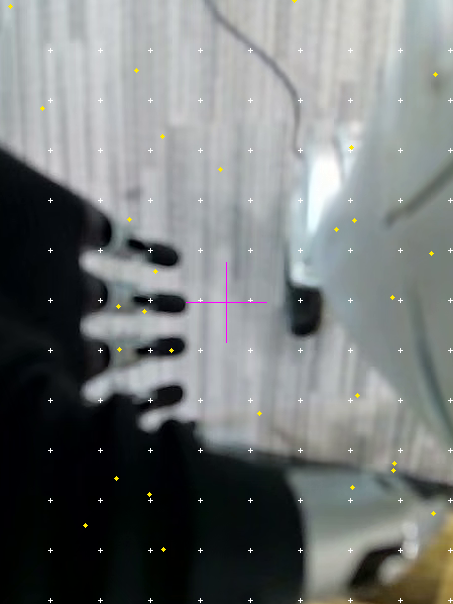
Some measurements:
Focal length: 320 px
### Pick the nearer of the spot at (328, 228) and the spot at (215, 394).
The spot at (328, 228)

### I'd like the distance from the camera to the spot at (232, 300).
Approx. 62.4 cm

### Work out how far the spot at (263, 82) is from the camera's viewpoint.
Approx. 55.0 cm

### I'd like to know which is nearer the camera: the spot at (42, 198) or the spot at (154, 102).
The spot at (42, 198)

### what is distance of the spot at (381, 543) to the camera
Approx. 9.7 cm

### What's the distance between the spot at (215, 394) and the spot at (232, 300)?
Approx. 20.7 cm

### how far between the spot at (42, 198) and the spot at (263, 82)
Approx. 58.1 cm

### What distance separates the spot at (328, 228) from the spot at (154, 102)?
Approx. 54.2 cm

